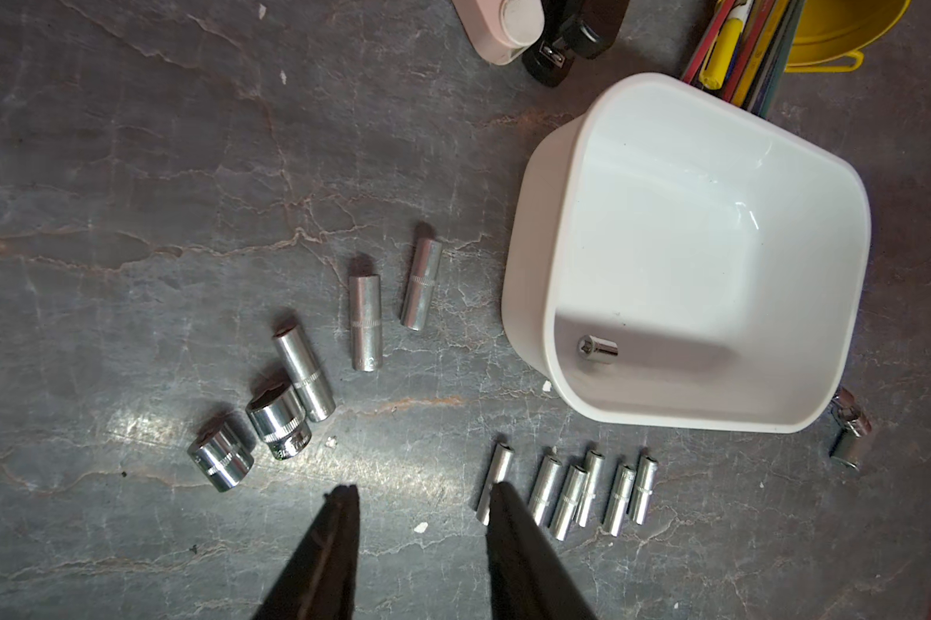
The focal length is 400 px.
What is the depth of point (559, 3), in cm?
22.4
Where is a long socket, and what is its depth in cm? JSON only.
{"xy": [503, 453], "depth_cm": 25.2}
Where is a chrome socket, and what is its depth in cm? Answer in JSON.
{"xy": [314, 392], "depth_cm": 20.6}
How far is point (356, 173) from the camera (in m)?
0.216
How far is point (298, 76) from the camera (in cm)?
20.2
